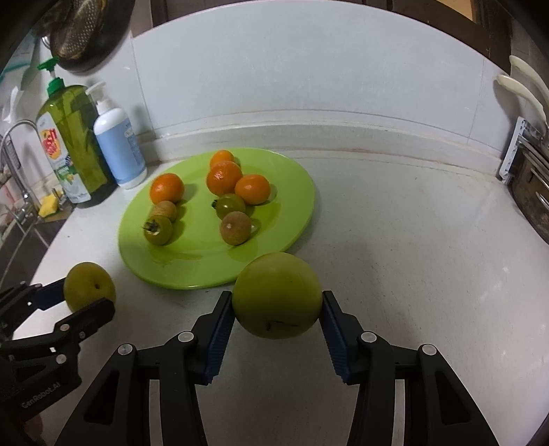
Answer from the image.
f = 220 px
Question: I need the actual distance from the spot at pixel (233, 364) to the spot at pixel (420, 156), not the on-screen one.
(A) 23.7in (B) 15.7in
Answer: (B)

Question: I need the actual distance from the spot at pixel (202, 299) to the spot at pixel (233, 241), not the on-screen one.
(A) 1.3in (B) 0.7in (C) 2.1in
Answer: (C)

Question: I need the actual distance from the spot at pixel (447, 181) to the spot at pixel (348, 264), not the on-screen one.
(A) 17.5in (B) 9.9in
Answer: (B)

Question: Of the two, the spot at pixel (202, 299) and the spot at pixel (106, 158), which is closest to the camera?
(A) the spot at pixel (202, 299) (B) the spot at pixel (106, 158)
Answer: (A)

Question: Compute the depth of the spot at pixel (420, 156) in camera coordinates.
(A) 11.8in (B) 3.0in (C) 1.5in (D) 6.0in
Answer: (A)

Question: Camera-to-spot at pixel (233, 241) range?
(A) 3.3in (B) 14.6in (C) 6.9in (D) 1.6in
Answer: (C)

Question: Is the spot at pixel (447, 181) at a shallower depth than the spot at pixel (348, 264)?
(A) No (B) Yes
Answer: (A)

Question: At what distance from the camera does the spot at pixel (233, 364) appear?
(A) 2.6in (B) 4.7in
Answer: (B)

